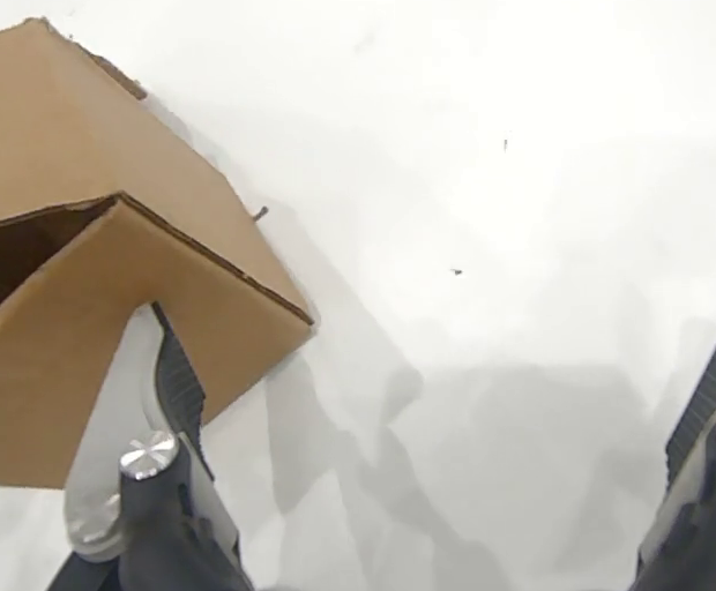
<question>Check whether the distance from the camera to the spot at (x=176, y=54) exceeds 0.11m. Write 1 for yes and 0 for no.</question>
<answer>1</answer>
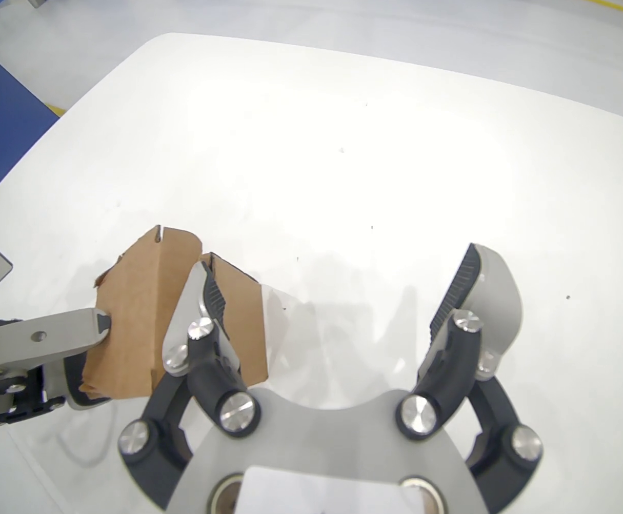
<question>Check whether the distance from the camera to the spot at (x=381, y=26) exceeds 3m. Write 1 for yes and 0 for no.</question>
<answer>0</answer>
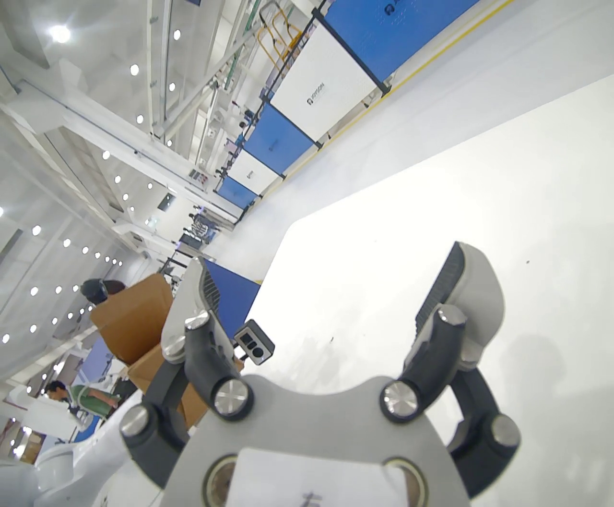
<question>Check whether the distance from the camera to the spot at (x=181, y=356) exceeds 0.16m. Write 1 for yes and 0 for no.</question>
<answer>0</answer>
